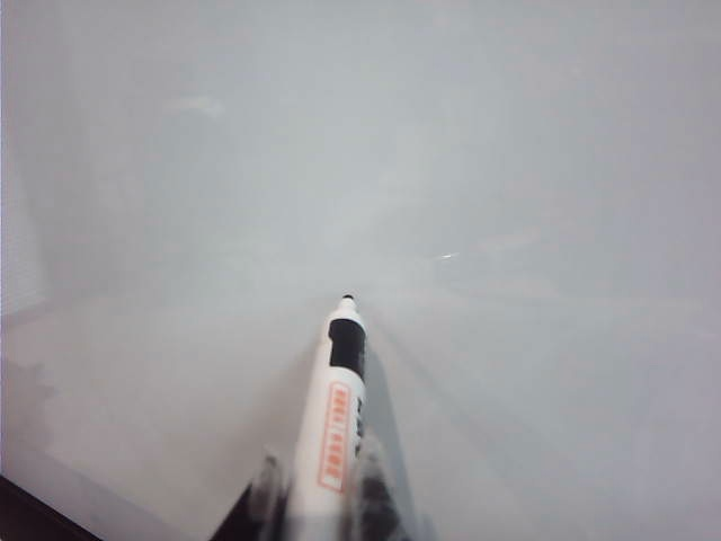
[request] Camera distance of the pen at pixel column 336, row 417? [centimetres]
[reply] It's 11 centimetres away.
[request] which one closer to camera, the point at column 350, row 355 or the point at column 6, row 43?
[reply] The point at column 350, row 355 sits closer.
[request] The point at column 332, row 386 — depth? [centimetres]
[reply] I'd estimate 12 centimetres.
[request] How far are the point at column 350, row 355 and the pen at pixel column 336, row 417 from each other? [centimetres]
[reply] approx 3 centimetres
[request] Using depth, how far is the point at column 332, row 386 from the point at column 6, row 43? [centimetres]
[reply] Looks like 30 centimetres.
